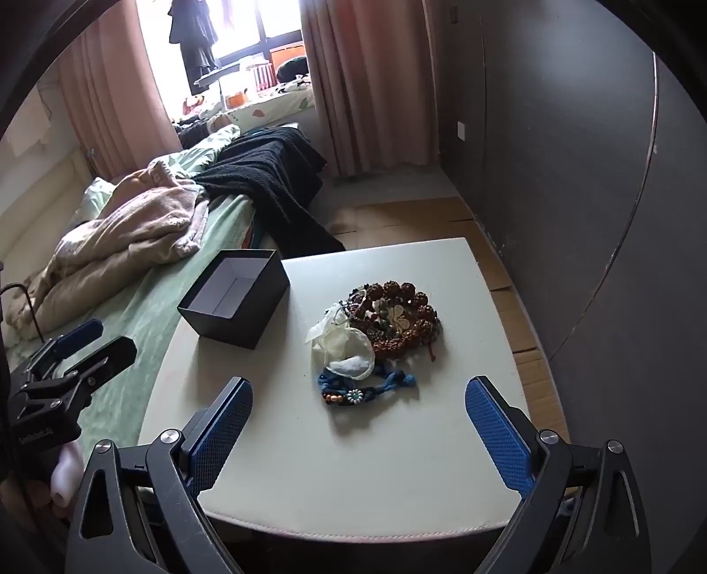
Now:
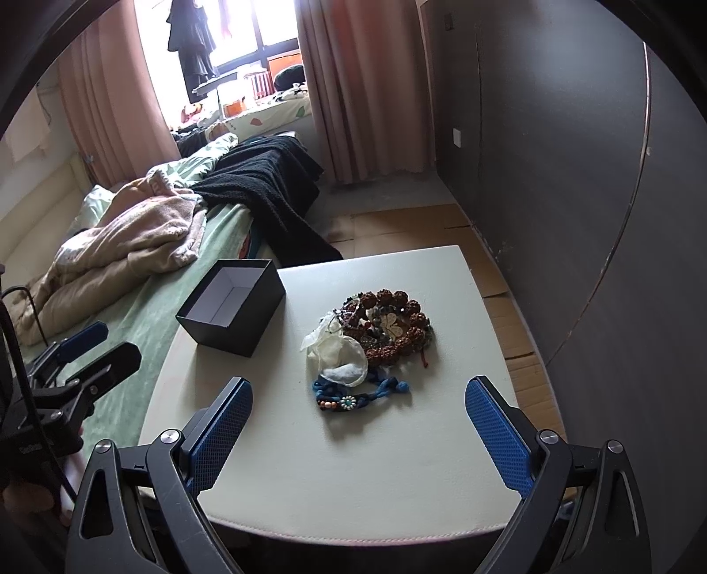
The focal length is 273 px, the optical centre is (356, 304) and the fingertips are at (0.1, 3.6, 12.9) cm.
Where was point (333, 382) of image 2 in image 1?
[339, 375]
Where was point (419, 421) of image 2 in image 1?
[426, 416]
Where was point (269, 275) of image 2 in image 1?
[273, 265]
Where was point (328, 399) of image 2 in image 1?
[334, 392]
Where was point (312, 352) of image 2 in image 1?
[318, 344]
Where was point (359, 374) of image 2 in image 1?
[366, 367]
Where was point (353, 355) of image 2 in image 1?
[359, 347]
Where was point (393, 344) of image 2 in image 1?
[401, 336]
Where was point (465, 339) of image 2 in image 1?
[473, 332]
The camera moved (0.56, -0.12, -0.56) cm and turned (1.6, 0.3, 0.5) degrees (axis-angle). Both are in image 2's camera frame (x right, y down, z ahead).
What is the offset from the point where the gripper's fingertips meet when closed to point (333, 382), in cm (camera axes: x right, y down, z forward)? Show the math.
Same point in image 1: (339, 375)
Lens distortion: small
Without the rotation = (339, 375) rotated by (-1.6, -0.3, -0.5) degrees = (338, 383)
Shift in x = 338 - 333 = 5 px, too small to triangulate
Depth: about 24.9 cm
Right of the camera: about -2.2 cm
Down from the camera: about 7.4 cm
From the fingertips = (right, down, depth) - fingertips = (-2.2, 7.4, 24.9) - (0.1, 3.6, 12.9) = (-2.3, 3.8, 12.0) cm
Would closing now pinch that exact spot? no
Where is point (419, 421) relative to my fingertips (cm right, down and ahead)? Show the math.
Same point in image 1: (426, 416)
Lens distortion: small
Without the rotation = (426, 416) rotated by (-1.6, -0.3, -0.5) degrees = (426, 424)
Shift in x = 426 - 419 = 7 px, too small to triangulate
Depth: about 22.8 cm
Right of the camera: about 5.7 cm
Down from the camera: about 10.8 cm
From the fingertips = (right, down, depth) - fingertips = (5.7, 10.8, 22.8) - (0.1, 3.6, 12.9) = (5.6, 7.2, 9.9) cm
Would closing now pinch that exact spot? no
